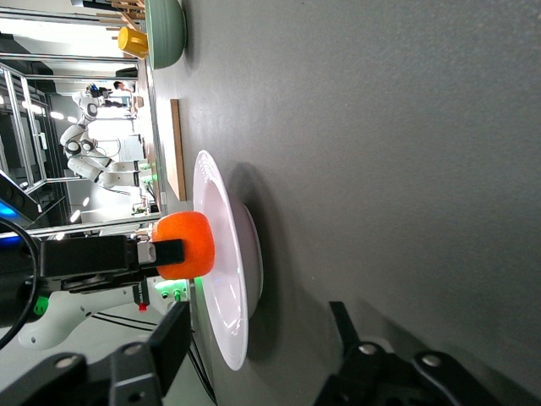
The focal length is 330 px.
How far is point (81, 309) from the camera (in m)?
0.797
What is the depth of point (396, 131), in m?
0.132
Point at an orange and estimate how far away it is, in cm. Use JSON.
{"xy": [186, 245], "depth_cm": 32.9}
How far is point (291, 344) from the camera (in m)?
0.261
